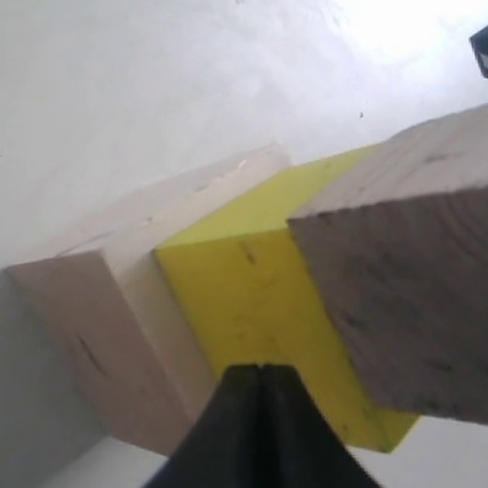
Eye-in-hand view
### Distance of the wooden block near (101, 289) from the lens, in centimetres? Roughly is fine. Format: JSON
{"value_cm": 18}

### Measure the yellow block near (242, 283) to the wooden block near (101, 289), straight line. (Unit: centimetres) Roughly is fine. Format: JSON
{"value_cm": 5}

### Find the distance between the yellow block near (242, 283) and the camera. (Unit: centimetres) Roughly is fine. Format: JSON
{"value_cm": 15}

